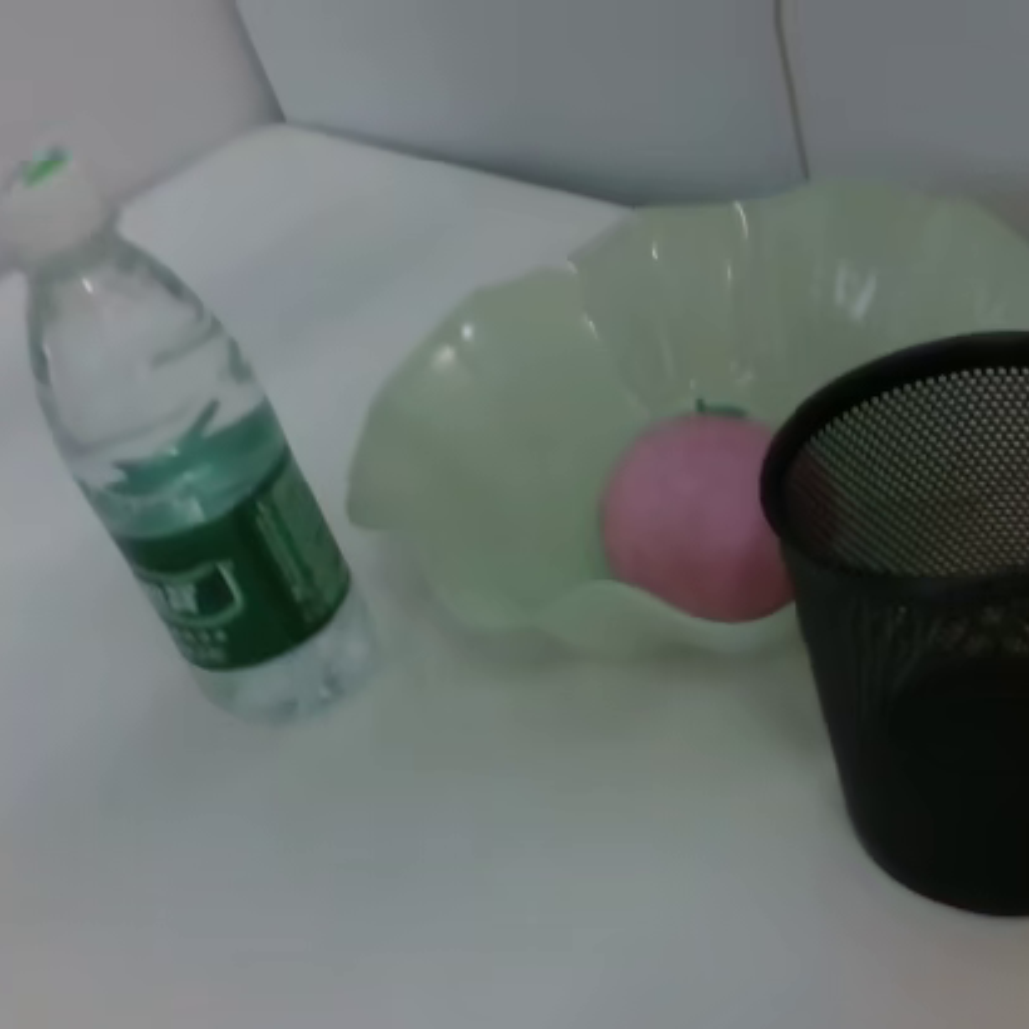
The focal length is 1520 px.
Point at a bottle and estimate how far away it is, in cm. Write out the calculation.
Location: (186, 480)
Opposite edges: (19, 167), (320, 708)
Size in pixels = √((320 - 19)² + (708 - 167)²) = 619 px
Physical size ≈ 17.9 cm
Depth = focal length × physical size / size in pixels = 1520 × 17.9 / 619 = 44.0 cm
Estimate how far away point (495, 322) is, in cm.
52.6
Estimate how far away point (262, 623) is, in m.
0.446
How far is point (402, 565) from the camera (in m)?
0.524
